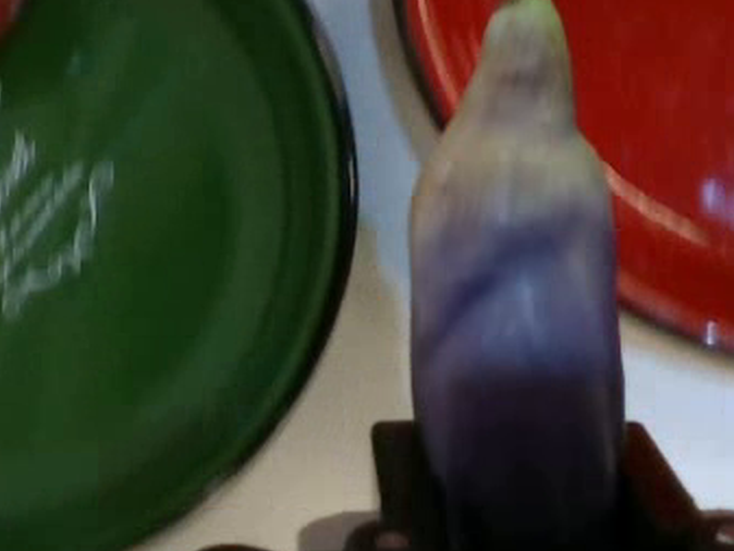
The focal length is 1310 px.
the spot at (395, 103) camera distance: 382 millimeters.
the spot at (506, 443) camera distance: 149 millimeters.
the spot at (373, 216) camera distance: 378 millimeters.
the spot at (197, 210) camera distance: 375 millimeters.
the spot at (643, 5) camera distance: 374 millimeters.
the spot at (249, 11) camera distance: 361 millimeters.
